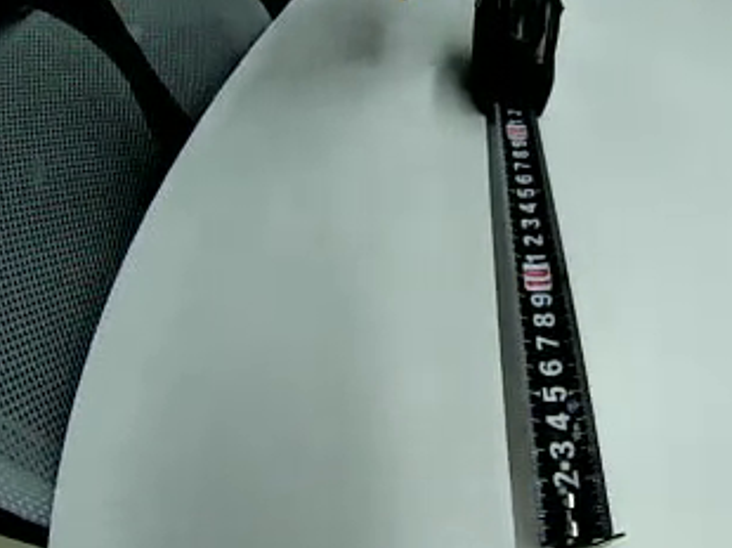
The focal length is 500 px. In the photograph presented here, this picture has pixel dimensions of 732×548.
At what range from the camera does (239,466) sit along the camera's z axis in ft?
0.564

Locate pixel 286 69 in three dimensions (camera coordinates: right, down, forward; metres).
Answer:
(-0.066, -0.148, 0.348)

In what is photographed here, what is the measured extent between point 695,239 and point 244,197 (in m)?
0.230

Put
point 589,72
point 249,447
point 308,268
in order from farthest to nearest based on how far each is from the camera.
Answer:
point 589,72
point 308,268
point 249,447

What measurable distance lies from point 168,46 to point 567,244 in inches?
12.47

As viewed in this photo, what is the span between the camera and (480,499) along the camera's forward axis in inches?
5.93

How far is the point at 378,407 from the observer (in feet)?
0.582

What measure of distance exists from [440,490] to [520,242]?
107mm

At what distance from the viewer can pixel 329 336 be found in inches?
7.83

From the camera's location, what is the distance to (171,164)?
305mm

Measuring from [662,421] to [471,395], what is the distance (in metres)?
0.073

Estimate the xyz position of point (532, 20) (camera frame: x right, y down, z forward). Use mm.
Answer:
(78, -138, 233)

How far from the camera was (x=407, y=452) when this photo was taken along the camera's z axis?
0.165 meters

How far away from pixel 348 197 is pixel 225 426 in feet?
0.402

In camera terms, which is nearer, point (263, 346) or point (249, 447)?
point (249, 447)

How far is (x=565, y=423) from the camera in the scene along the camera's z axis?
0.153 m

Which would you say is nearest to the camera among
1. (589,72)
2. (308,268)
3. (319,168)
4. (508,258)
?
(508,258)

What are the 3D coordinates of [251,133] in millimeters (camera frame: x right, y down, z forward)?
(-75, -86, 299)

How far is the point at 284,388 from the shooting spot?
0.617ft

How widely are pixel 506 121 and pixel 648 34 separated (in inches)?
8.15

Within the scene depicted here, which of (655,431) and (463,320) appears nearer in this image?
(655,431)

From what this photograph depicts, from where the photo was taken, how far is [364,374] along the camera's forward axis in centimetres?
18.6

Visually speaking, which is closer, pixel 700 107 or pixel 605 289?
pixel 605 289
